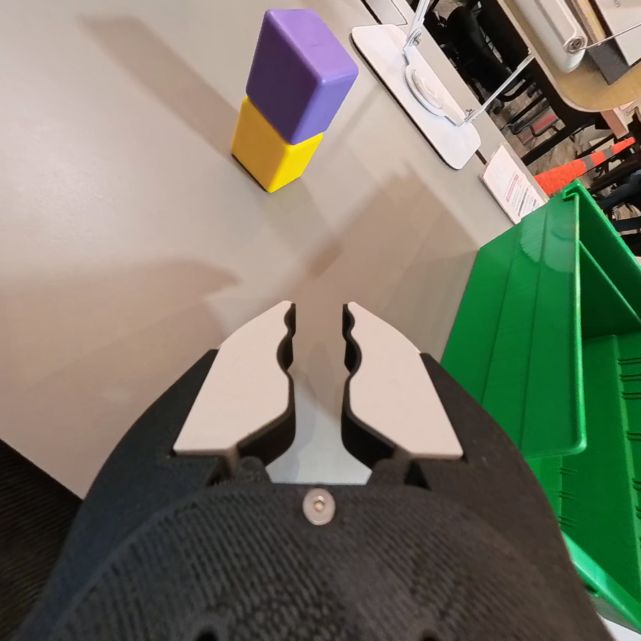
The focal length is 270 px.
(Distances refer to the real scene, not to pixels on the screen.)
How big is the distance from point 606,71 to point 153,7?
15.27 inches

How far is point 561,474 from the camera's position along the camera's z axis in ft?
0.89

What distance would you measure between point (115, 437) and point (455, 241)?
349 millimetres

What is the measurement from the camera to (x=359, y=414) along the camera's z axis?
0.239 ft

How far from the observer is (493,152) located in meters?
0.47

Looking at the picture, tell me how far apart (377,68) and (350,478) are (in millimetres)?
456

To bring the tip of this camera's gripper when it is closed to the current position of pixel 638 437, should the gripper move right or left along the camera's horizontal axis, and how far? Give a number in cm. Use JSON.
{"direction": "right", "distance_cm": 29.7}

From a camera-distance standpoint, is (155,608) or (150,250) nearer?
(155,608)

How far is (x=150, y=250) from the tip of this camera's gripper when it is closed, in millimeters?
100

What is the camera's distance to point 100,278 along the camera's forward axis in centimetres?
13.4

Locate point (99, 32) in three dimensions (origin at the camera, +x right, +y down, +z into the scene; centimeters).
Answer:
(-14.3, -18.6, 17.4)

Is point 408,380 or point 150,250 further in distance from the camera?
point 150,250

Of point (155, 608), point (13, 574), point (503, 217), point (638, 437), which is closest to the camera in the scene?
point (155, 608)

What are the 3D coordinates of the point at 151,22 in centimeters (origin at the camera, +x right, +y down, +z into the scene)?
(-12.3, -21.7, 19.6)

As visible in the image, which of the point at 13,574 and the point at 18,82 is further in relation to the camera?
the point at 18,82

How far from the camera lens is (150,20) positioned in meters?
0.20

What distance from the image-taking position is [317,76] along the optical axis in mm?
134

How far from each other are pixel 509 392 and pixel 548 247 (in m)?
0.14

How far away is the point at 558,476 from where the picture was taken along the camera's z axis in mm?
268

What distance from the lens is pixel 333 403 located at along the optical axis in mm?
176

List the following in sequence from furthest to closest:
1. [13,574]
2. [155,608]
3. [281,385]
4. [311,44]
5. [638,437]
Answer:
[638,437] > [311,44] > [13,574] > [281,385] > [155,608]

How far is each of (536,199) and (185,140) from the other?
0.60 metres

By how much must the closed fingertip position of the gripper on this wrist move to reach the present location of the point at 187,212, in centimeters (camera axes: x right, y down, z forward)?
(-8.2, -6.0, 2.2)

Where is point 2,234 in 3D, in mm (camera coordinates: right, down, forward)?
(-143, -39, 121)

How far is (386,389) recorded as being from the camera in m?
0.08

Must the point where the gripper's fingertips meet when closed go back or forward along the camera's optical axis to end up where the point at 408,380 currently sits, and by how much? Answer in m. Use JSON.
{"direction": "back", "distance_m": 0.061}

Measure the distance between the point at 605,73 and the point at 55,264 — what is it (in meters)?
0.45
